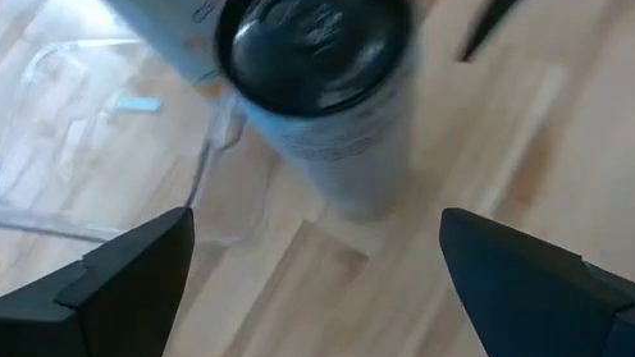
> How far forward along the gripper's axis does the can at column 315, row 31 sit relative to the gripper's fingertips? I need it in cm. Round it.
2 cm
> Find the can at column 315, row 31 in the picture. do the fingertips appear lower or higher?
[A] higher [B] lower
[B]
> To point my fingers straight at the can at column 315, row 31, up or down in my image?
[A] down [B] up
[B]
